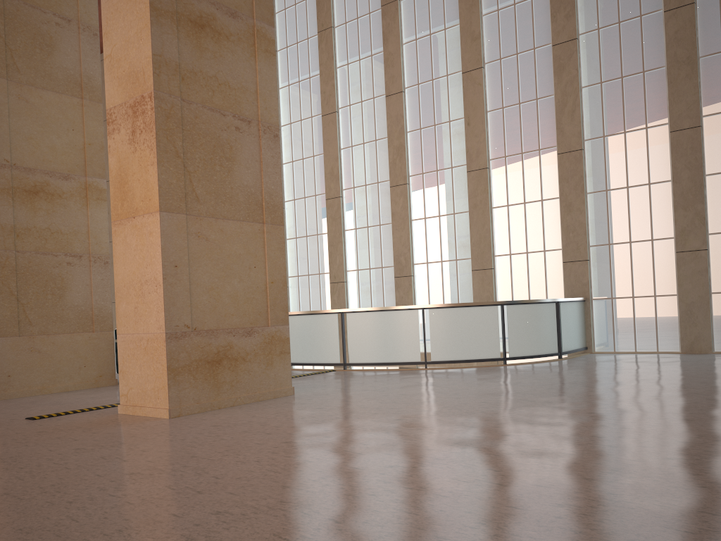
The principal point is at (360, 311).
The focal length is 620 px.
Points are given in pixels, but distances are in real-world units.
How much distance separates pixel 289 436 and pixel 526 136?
15938 millimetres

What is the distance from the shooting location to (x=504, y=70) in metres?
21.3

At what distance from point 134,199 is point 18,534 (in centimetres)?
723

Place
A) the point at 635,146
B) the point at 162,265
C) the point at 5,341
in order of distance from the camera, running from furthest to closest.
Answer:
the point at 635,146
the point at 5,341
the point at 162,265

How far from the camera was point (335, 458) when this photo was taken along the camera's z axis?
7.06m

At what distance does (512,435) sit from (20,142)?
13.9 m

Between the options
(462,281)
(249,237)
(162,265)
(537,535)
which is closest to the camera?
(537,535)

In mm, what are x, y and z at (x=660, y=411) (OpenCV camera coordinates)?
(4309, 1443, 8961)

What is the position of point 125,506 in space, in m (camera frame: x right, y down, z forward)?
(-2.10, 1.75, 5.57)

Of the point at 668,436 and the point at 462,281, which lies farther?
the point at 462,281

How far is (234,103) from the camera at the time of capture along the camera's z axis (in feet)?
39.5

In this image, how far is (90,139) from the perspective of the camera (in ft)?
54.7

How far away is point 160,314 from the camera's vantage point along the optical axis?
10.6 meters

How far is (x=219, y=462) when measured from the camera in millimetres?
7130

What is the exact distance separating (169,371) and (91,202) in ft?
26.8

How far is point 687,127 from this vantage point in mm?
17832

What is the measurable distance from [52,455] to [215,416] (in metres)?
2.95

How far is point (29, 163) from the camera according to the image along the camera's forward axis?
1539 cm

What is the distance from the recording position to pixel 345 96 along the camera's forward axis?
1003 inches

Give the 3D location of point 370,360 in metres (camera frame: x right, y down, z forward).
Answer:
(0.29, 1.38, 17.60)

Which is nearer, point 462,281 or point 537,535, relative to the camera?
point 537,535

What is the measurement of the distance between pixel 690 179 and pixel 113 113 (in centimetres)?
1537

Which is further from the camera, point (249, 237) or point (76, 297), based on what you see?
point (76, 297)
